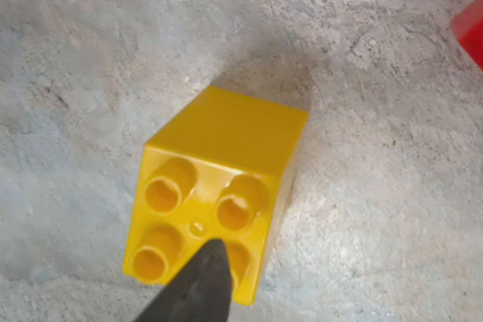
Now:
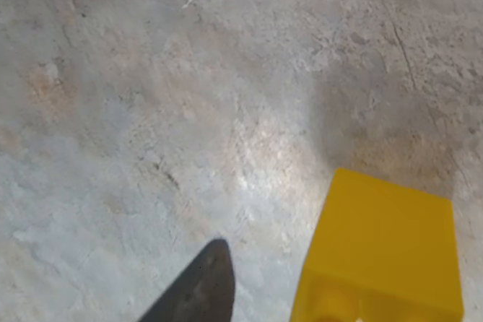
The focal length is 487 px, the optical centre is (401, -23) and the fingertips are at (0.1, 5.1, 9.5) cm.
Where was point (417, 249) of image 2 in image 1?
[258, 140]
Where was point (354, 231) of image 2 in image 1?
[198, 123]
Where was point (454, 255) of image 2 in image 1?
[297, 149]
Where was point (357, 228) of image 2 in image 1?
[208, 124]
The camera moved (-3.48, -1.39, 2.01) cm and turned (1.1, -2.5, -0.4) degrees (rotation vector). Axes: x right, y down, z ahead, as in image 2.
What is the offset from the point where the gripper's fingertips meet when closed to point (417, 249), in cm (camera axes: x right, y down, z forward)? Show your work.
Match in image 1: (258, 140)
Lens distortion: small
Corrected for the turn = (258, 140) rotated by (-1.1, 2.5, 0.4) degrees = (279, 148)
Shift in x = 279 − 417 = -138 px
Pixels from centre = 279 − 401 = -122 px
Depth = (focal length × move right − pixels from centre × move ahead) / shift = (487 × (-3.48) − (-122) × 2.01) / (-138) = (-1694.76 − (-245.22)) / (-138) = -1449.54 / (-138) = 10.5 cm
Right of the camera ≈ 0.3 cm
Down from the camera ≈ 5.5 cm
From the fingertips = (right, down, depth) − fingertips = (0.3, 5.5, 10.5) − (0.1, 5.1, 9.5) = (0.2, 0.4, 1.0) cm
Would closing now pinch that exact spot? maybe
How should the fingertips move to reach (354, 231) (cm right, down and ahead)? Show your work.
Match in image 1: (198, 123)
Lens distortion: small
Corrected for the turn = (198, 123) rotated by (-1.1, 2.5, 0.4) degrees = (220, 129)
Shift in x = 220 − 354 = -134 px
Pixels from centre = 220 − 401 = -181 px
Depth = (focal length × move right − pixels from centre × move ahead) / shift = (487 × (-3.48) − (-181) × 2.01) / (-134) = (-1694.76 − (-363.81)) / (-134) = -1330.95 / (-134) = 9.9 cm
Right of the camera ≈ -1.0 cm
Down from the camera ≈ 4.8 cm
From the fingertips = (right, down, depth) − fingertips = (-1.0, 4.8, 9.9) − (0.1, 5.1, 9.5) = (-1.1, -0.3, 0.4) cm
Would closing now pinch that exact spot? yes
